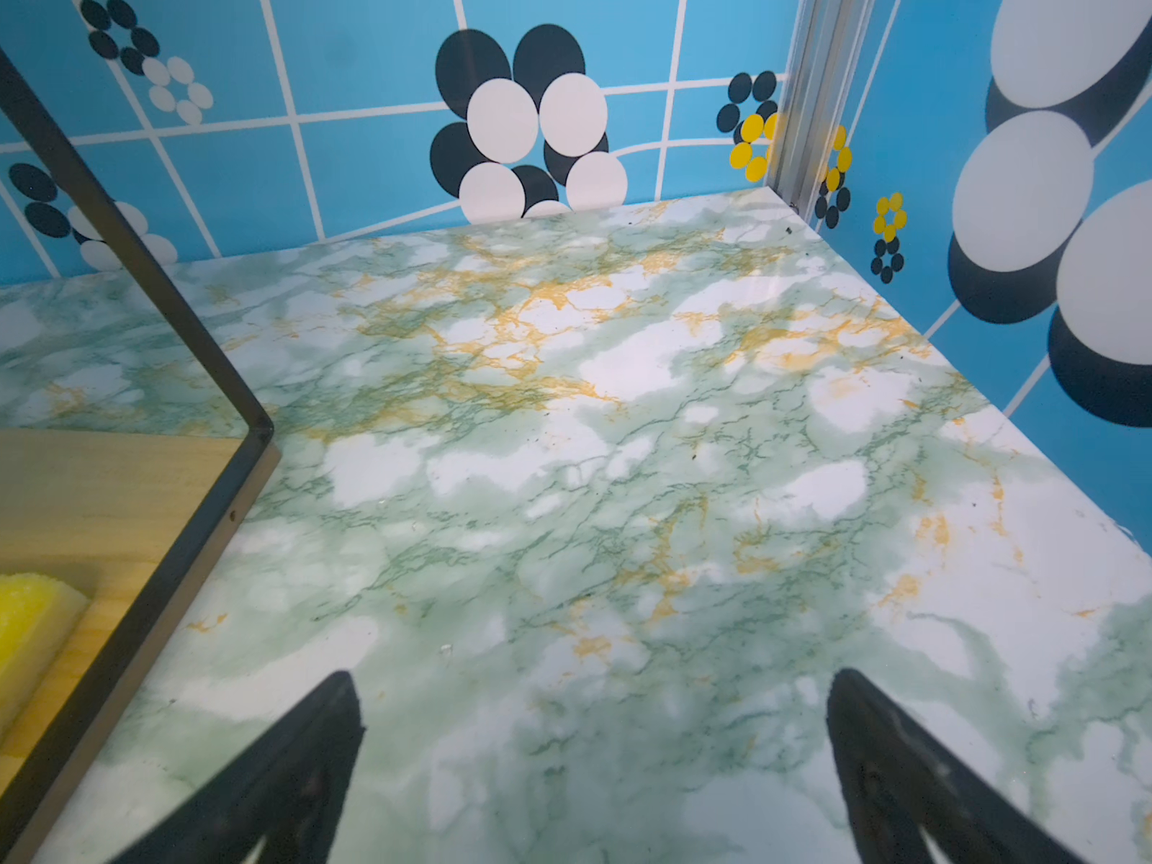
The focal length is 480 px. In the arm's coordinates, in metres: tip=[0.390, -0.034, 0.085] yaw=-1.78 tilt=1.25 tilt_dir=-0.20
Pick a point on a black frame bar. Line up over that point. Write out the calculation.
Black frame bar: pixel (129, 244)
Going straight down, the gripper lands at: (592, 780)
Gap right in the image ≈ -0.157 m
Gap up in the image ≈ 0.127 m
Image right, in the arm's axes = (cos(yaw), sin(yaw)) = (cos(-1.78), sin(-1.78)) = (-0.208, -0.978)
Image up, in the arm's axes = (-sin(yaw), cos(yaw)) = (0.978, -0.208)
Move = gap right × image right + gap up × image up = -0.157 × (-0.208, -0.978) + 0.127 × (0.978, -0.208) = (0.157, 0.127) m
Target = tip + move = (0.390, -0.034) + (0.157, 0.127) = (0.547, 0.093) m
Distance to move = √(0.157² + 0.127²) = 0.202 m
Already lined up (within 0.02 m)? 0.202 ≥ 0.02, so no
